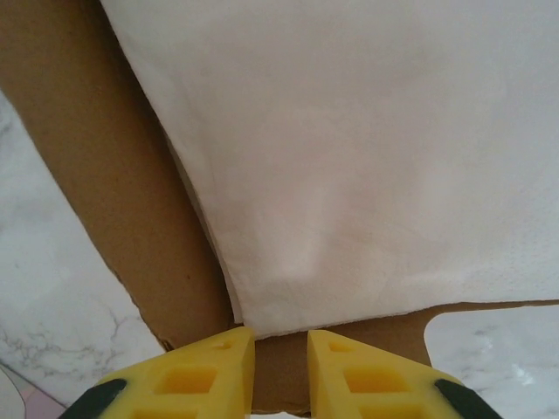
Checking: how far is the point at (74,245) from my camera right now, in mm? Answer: 143 millimetres.
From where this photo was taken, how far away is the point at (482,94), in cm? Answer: Close to 11.0 centimetres.
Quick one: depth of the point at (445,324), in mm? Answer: I'd estimate 136 millimetres.
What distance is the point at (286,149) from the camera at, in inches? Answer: It's about 4.7 inches away.
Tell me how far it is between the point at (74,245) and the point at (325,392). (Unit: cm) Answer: They're about 12.5 centimetres apart.
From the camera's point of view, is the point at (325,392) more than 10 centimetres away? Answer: No.
